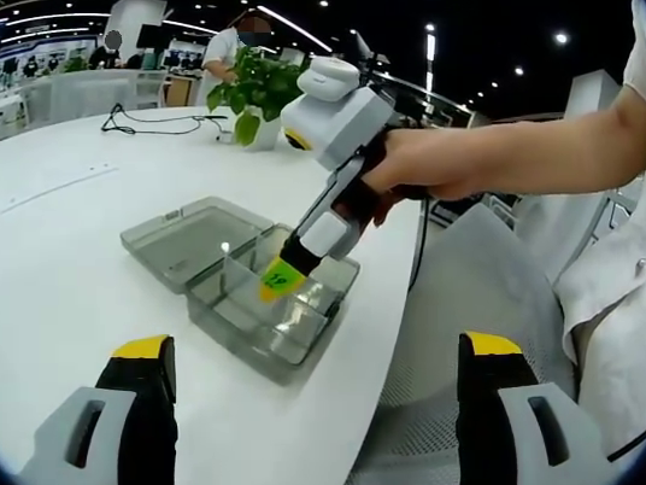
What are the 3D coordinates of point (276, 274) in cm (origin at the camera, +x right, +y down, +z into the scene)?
(-3.5, 2.4, 19.0)

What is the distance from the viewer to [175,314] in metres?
0.209

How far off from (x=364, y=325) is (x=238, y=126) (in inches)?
23.01

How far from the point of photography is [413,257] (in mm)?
468

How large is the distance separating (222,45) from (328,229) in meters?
1.653

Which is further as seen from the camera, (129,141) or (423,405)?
(129,141)

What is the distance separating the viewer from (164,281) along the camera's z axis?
19.8 centimetres

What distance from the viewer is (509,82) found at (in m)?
3.106

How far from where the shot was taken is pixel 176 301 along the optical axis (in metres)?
0.221

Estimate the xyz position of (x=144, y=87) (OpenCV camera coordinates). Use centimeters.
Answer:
(-199.4, -169.9, 190.4)

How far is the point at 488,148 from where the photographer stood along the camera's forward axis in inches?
5.89

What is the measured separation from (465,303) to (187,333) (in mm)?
306

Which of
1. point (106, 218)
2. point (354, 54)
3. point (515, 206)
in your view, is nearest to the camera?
point (106, 218)

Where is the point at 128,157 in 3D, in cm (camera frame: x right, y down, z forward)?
(-43.5, -18.3, 42.1)

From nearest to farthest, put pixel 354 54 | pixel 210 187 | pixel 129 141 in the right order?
pixel 210 187
pixel 129 141
pixel 354 54

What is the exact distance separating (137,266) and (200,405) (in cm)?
17.2

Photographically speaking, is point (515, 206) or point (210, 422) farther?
point (515, 206)

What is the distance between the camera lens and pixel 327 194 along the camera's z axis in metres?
0.172

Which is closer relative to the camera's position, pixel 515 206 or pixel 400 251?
pixel 400 251

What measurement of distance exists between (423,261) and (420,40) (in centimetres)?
504.1

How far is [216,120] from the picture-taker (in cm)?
88.6

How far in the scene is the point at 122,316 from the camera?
0.580 feet

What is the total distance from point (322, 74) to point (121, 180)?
419mm
